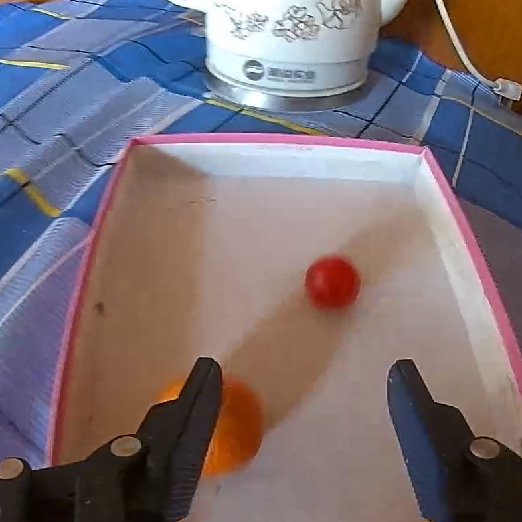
If you swept your gaze across the photo from one side edge to the other, which edge, left or right, should you start from to reach the pink-rimmed tray at (479, 263) as late as possible?
Left.
Would a person facing the camera need to reach to their right to get the pink-rimmed tray at (479, 263)?
No.
If this image loads line by line from the bottom up, which of the small red fruit at (333, 283) or the white kettle at (293, 4) appears on screen first?
The small red fruit.
